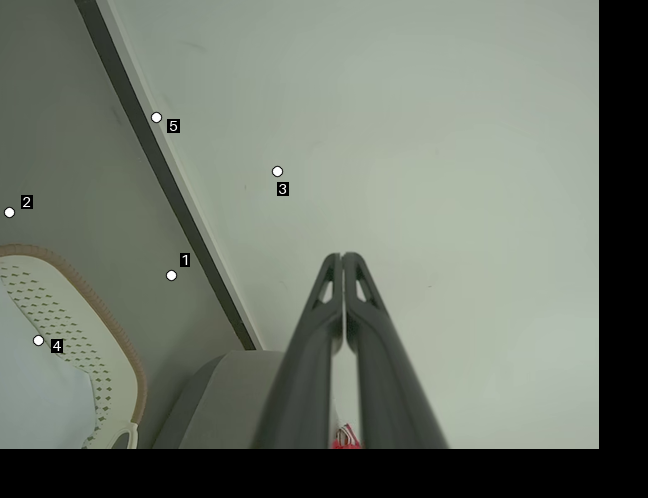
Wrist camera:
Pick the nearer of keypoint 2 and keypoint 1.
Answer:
keypoint 2
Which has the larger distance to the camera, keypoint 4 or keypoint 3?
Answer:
keypoint 3
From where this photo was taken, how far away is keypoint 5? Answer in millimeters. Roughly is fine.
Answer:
664 millimetres
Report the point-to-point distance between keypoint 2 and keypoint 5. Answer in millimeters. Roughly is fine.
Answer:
311 millimetres
